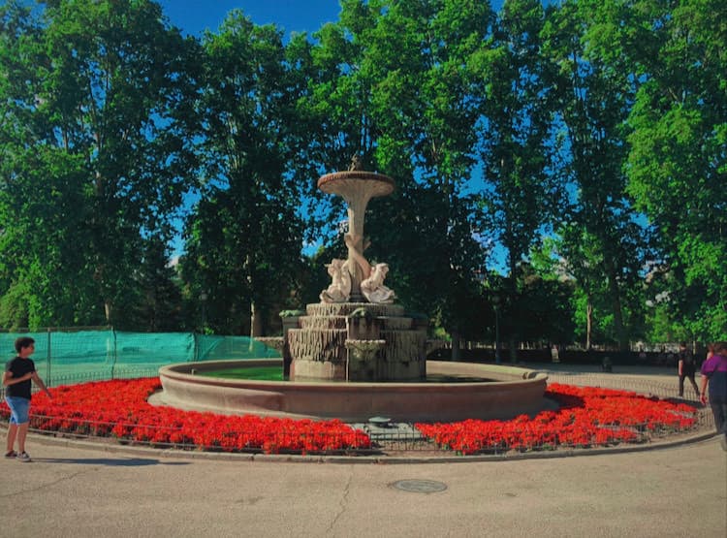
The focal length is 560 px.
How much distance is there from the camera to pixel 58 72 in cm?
3033

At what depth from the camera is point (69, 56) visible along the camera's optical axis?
31281mm

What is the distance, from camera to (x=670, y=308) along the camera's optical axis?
33094 mm

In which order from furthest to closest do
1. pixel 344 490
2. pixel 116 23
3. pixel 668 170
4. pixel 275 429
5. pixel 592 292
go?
pixel 592 292
pixel 116 23
pixel 668 170
pixel 275 429
pixel 344 490

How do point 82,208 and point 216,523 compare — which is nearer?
point 216,523

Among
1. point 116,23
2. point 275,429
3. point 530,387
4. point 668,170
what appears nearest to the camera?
point 275,429

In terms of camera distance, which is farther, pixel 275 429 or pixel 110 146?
pixel 110 146

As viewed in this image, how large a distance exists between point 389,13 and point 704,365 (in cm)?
3148

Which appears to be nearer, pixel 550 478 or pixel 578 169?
pixel 550 478

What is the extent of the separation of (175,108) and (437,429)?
32.4m

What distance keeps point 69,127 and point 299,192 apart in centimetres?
1434

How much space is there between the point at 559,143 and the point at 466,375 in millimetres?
24066

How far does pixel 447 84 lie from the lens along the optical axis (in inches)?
1302

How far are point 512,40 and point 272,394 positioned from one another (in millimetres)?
33427

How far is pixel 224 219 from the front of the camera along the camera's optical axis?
36.0 metres

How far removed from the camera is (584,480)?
7324 millimetres

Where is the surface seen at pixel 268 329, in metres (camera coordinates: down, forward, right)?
(5.39, 50.19, -8.48)

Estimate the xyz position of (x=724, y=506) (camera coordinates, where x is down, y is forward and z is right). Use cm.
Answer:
(261, 615, 397)

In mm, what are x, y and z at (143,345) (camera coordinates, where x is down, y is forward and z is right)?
(2962, 21625, -8492)

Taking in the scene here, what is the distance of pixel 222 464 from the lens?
806cm

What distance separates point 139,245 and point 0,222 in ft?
23.9

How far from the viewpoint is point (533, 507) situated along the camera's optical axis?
6180mm

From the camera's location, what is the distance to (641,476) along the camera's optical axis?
752 cm
